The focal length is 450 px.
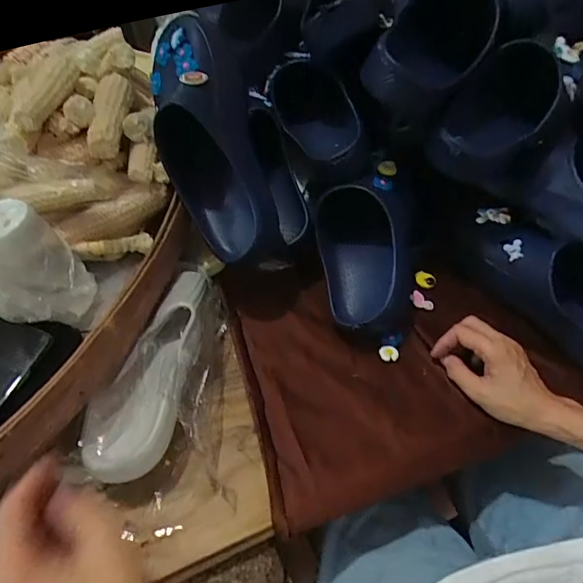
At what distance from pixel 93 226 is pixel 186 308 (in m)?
0.178

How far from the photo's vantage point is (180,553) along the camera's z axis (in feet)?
1.234

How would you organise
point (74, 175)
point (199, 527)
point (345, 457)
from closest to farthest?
1. point (199, 527)
2. point (345, 457)
3. point (74, 175)

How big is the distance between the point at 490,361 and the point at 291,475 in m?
0.225

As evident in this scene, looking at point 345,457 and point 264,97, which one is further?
point 264,97

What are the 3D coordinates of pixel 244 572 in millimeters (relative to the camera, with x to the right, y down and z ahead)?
(-42, 248, 397)

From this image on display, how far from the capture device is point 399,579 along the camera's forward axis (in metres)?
0.447

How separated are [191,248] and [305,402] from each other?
23.7 cm

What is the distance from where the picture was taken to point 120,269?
0.551m

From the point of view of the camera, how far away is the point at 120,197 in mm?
529

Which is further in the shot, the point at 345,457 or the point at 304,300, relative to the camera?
the point at 304,300

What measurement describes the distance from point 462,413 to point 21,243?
1.503 feet

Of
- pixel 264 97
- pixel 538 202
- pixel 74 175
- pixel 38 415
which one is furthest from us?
pixel 264 97

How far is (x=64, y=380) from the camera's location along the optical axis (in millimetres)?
366

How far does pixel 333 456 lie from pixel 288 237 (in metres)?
0.273

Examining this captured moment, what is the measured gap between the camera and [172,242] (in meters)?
0.547

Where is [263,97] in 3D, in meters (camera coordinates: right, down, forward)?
(-0.037, -0.254, 0.592)

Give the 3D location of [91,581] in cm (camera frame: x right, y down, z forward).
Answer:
(-11.3, 16.4, 25.5)

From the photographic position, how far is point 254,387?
48.8cm

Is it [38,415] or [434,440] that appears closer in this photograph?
[38,415]

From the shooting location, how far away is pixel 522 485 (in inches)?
23.79

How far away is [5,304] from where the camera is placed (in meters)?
0.398

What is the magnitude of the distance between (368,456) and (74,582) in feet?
0.870
